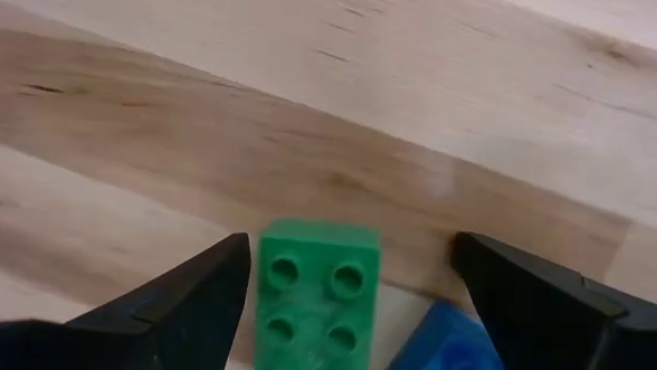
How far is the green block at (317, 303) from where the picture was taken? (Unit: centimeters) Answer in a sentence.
Looking through the camera, the green block at (317, 303) is about 9.7 centimeters away.
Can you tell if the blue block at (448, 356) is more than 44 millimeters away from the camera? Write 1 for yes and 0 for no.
1
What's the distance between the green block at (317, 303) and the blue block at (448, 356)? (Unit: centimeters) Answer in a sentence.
Taking depth into account, the green block at (317, 303) and the blue block at (448, 356) are 4.0 centimeters apart.
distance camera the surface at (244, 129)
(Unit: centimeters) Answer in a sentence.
The surface at (244, 129) has a depth from the camera of 11.2 centimeters.
